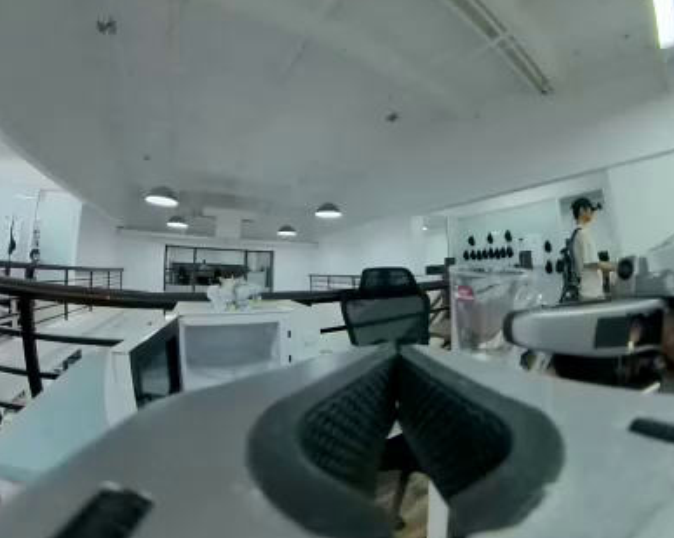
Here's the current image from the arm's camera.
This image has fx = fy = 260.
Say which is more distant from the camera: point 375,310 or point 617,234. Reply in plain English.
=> I'd go with point 617,234.
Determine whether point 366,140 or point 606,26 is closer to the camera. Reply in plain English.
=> Looks like point 606,26.
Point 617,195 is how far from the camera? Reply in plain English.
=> Roughly 202 cm.
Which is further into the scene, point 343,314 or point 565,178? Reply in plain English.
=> That's point 565,178.
